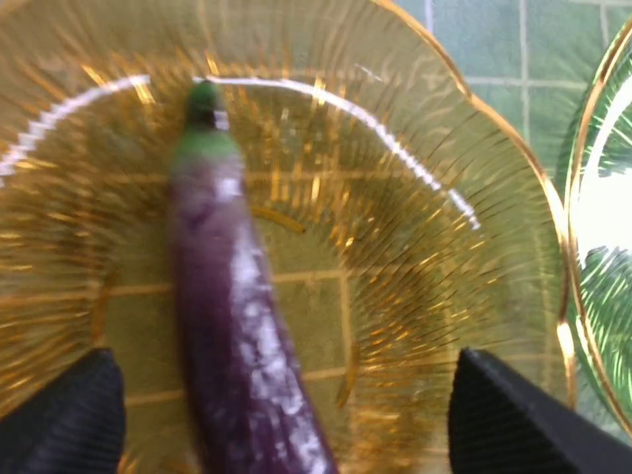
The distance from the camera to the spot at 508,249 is 249mm.
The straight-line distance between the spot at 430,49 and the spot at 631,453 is 159mm.
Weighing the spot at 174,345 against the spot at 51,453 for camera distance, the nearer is the spot at 51,453.
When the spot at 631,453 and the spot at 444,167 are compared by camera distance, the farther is the spot at 444,167.
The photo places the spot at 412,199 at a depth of 246mm.
